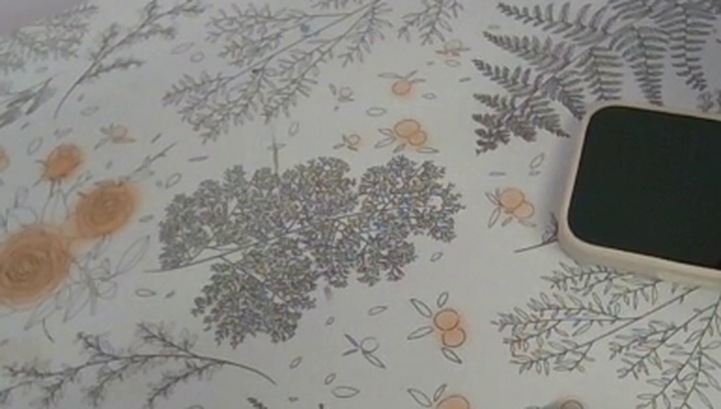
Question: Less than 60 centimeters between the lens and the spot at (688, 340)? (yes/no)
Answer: Yes

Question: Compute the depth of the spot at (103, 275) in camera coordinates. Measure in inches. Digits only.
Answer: 13.7

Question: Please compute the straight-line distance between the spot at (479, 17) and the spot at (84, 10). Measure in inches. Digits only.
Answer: 8.3

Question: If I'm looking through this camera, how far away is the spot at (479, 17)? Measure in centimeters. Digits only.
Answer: 39.8

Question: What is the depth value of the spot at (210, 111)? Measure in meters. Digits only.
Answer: 0.393

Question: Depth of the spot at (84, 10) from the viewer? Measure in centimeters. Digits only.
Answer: 44.5

